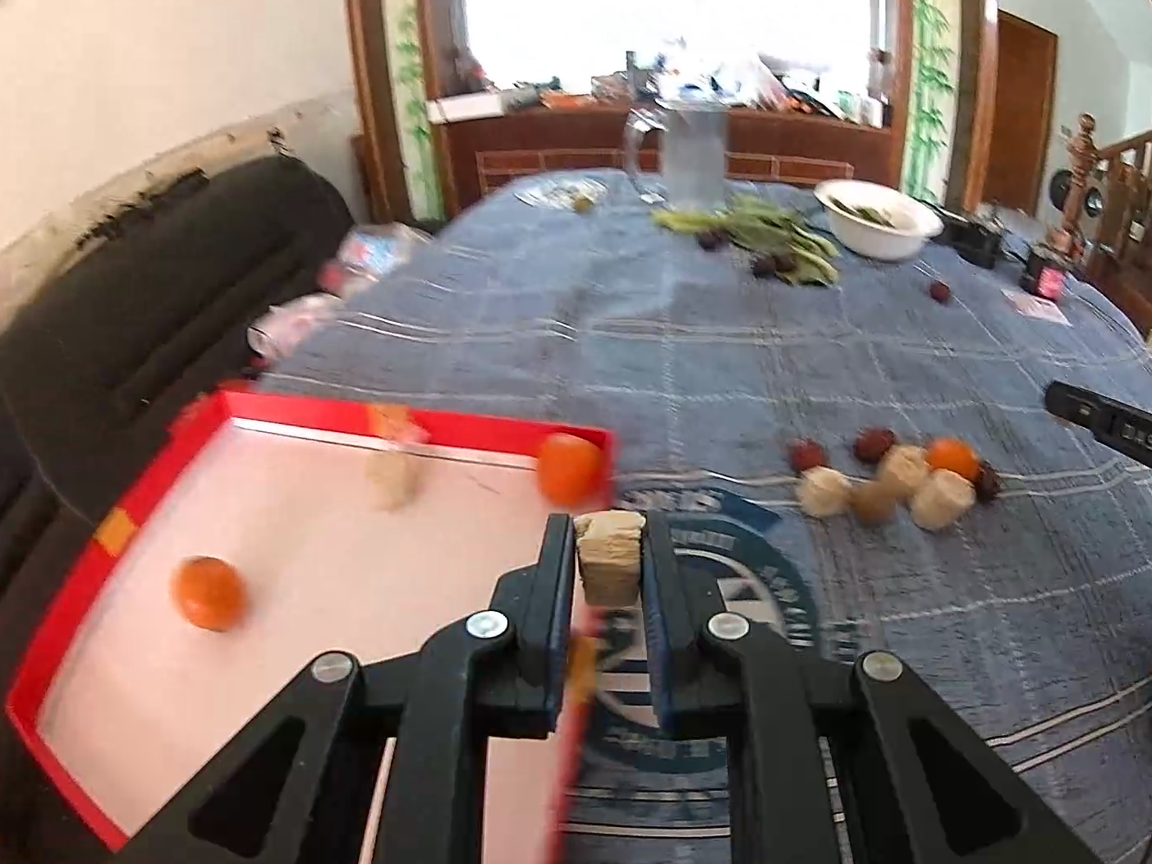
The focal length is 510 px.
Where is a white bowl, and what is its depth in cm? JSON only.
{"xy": [915, 223], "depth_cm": 48.3}
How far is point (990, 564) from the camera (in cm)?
19.1
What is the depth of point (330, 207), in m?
1.119
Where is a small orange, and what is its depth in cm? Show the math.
Position in the image: (568, 468)
Edges: (537, 465), (600, 475)
Apparent size = sqrt((600 - 537)^2 + (475 - 465)^2) = 64 px
Real size ≈ 2.9 cm
Distance = focal length * real size / apparent size = 510 * 2.9 / 64 = 23.1 cm
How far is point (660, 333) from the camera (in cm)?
36.9
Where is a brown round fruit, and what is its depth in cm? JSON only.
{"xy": [805, 452], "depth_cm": 25.0}
